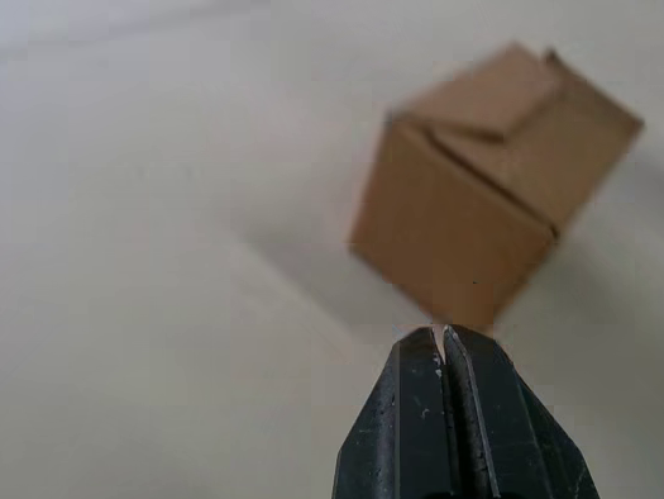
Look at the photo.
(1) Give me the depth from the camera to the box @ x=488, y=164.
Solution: Somewhere near 15.7 cm.
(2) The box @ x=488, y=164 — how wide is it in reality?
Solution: It's about 6.4 cm across.
